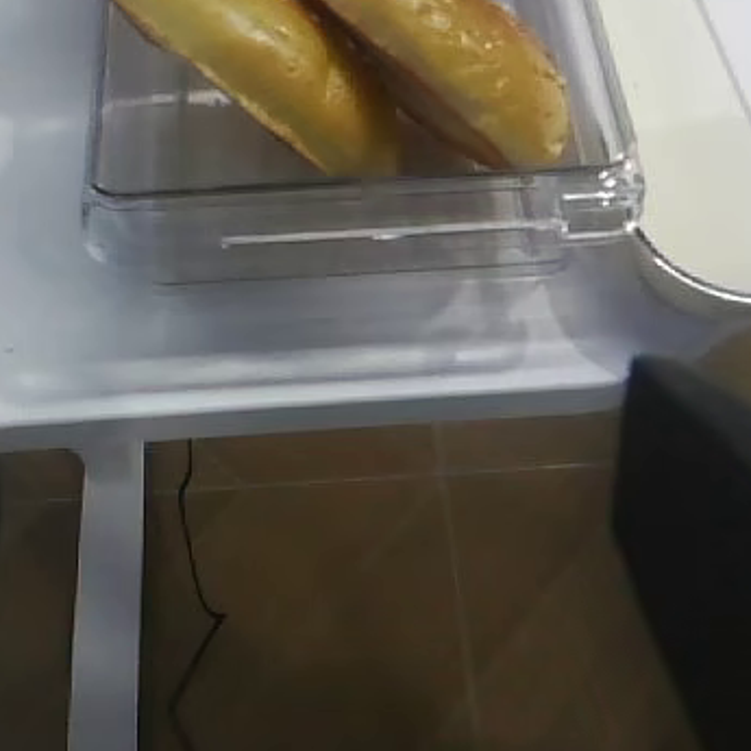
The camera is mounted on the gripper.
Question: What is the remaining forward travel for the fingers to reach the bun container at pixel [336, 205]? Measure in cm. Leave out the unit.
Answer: 13.3

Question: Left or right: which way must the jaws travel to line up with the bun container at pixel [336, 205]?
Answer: right

